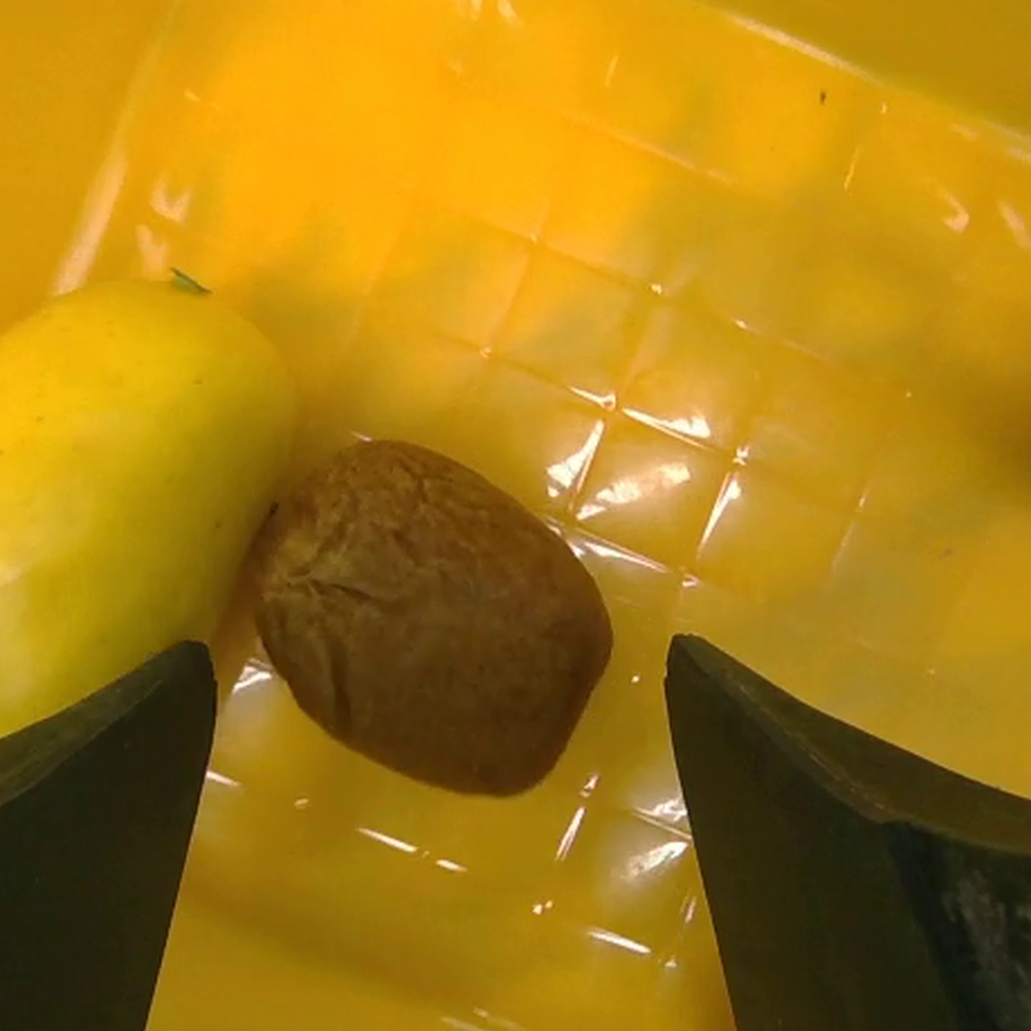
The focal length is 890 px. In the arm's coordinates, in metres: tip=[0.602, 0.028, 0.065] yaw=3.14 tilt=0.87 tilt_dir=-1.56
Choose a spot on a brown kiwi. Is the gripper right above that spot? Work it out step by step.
Brown kiwi: pixel (434, 625)
Where the gripper would land: (437, 658)
Gap right in the picture ≈ 0.000 m
Gap up in the picture ≈ 0.006 m
Picture right, in the arm's axes = (cos(yaw), sin(yaw)) = (cos(3.14), sin(3.14)) = (-1.000, 0.002)
Picture up, in the arm's axes = (-sin(yaw), cos(yaw)) = (-0.002, -1.000)
Move = gap right · picture right + gap up · picture up = 0.000 · (-1.000, 0.002) + 0.006 · (-0.002, -1.000) = (0.000, -0.006) m
Target = tip + move = (0.602, 0.028) + (0.000, -0.006) = (0.602, 0.022) m
Length of the move = √(0.000² + (-0.006)²) = 0.006 m
Lined up (within 0.02 m)? 0.006 < 0.02, so yes
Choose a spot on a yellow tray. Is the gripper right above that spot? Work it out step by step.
Yellow tray: pixel (715, 284)
Where the gripper would land: (437, 658)
Gap right in the picture ≈ 0.056 m
Gap up in the picture ≈ 0.072 m
Picture right, in the arm's axes = (cos(yaw), sin(yaw)) = (cos(3.14), sin(3.14)) = (-1.000, 0.002)
Picture up, in the arm's axes = (-sin(yaw), cos(yaw)) = (-0.002, -1.000)
Move = gap right · picture right + gap up · picture up = 0.056 · (-1.000, 0.002) + 0.072 · (-0.002, -1.000) = (-0.056, -0.072) m
Target = tip + move = (0.602, 0.028) + (-0.056, -0.072) = (0.546, -0.044) m
Length of the move = √((-0.056)² + (-0.072)²) = 0.091 m
Lined up (within 0.02 m)? 0.091 ≥ 0.02, so no
